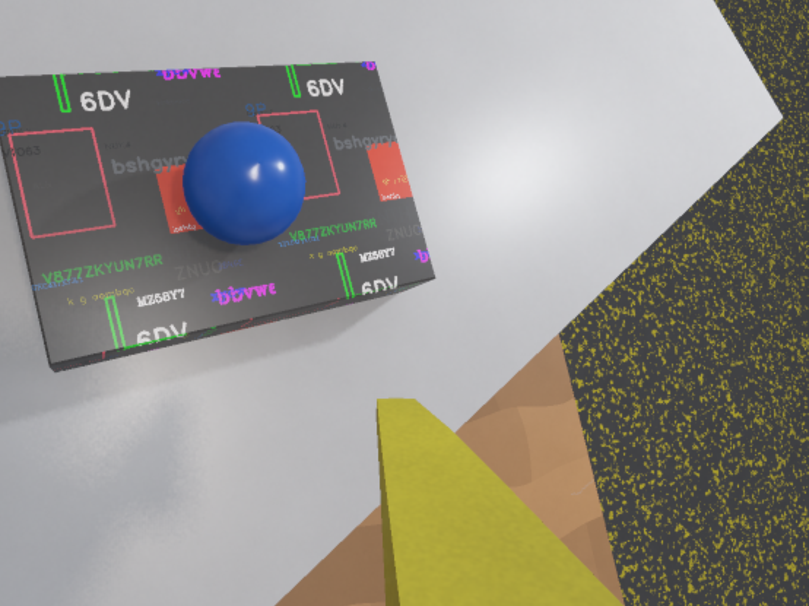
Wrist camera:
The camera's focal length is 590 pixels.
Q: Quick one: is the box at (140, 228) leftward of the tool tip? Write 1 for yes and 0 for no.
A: 1
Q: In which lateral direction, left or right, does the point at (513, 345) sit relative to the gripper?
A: right
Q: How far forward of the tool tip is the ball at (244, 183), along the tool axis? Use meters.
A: 0.103 m
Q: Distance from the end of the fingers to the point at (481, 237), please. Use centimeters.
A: 23.2 cm
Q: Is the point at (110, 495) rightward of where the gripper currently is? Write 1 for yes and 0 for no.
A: 0
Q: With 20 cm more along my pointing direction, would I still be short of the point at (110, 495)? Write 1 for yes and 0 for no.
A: 0
